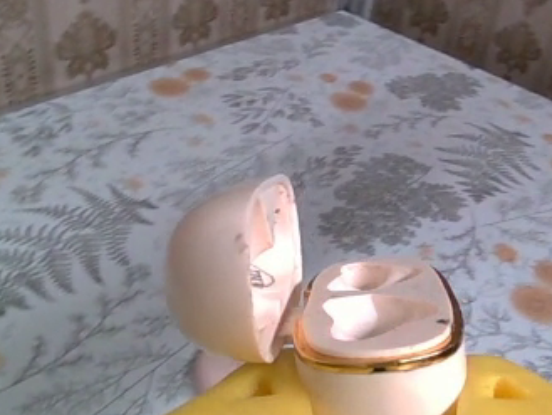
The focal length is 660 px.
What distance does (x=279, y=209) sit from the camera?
0.10 meters

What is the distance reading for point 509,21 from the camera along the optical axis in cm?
80.2

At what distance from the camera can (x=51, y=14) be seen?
24.70 inches

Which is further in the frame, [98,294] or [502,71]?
[502,71]

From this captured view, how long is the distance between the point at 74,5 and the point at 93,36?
0.04m

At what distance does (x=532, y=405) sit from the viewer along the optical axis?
0.240ft

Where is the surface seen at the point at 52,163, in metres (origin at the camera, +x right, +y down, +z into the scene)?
(-0.174, -0.036, 0.545)

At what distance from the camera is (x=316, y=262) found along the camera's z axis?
0.48 meters

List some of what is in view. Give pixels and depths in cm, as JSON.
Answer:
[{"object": "charging case", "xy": [376, 382], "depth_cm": 7.4}]

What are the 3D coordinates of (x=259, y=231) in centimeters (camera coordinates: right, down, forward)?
(-0.2, 0.3, 8.8)

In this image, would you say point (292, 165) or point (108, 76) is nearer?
point (292, 165)

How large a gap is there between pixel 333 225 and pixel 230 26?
15.38 inches

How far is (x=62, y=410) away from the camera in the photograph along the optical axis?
0.37 metres

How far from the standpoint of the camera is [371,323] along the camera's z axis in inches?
3.47

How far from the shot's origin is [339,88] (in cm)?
70.6

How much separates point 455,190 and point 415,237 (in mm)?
85

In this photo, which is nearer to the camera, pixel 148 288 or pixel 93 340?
pixel 93 340

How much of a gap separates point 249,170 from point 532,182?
26.6 centimetres
